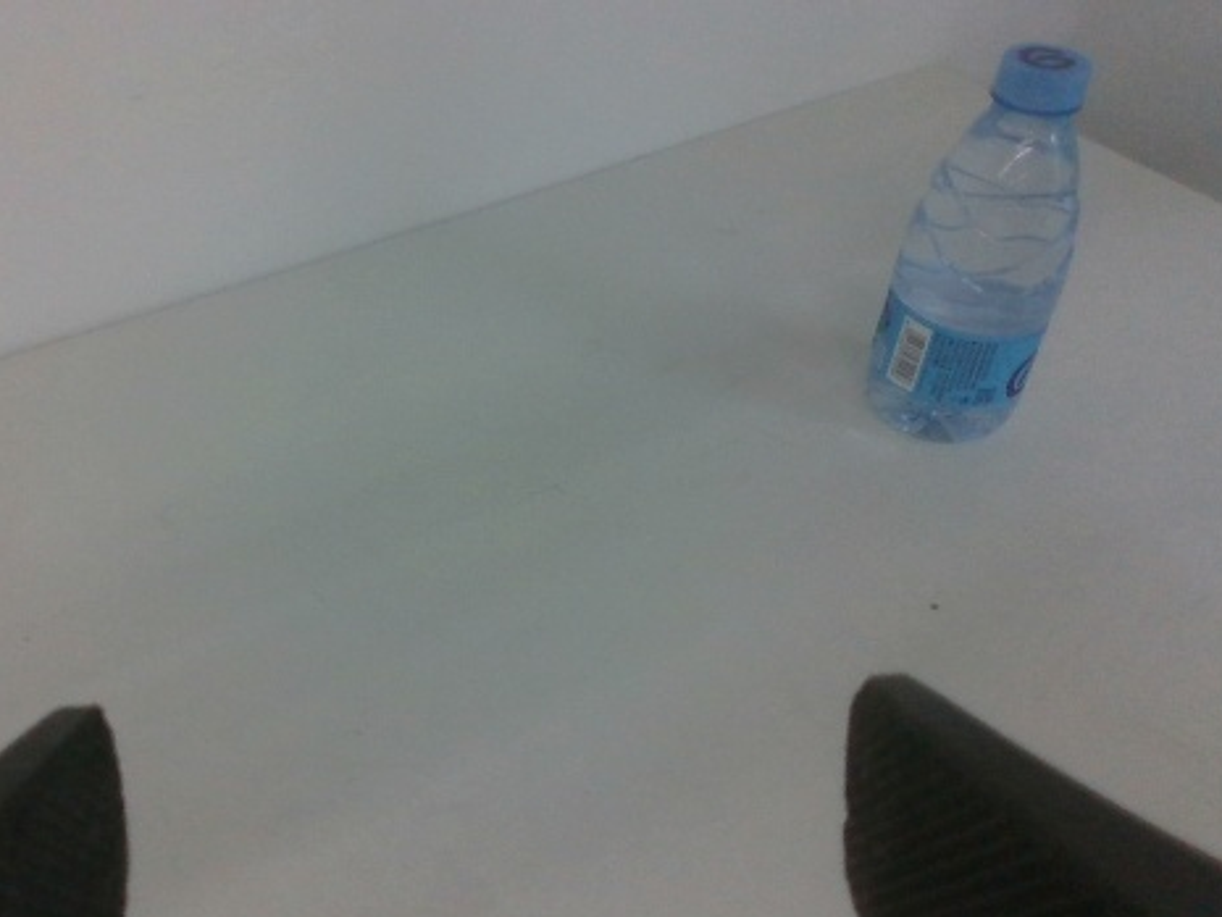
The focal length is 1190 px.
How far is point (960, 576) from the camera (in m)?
0.467
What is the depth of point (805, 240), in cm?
65.2
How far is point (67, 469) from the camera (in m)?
0.526
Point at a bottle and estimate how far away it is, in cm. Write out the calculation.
Pixel: (978, 250)
Opposite edges: (920, 437), (1059, 49)
Apparent size = √((1059 - 920)² + (437 - 49)²) = 412 px
Real size ≈ 16.5 cm
Depth = focal length × real size / apparent size = 1190 × 16.5 / 412 = 47.7 cm
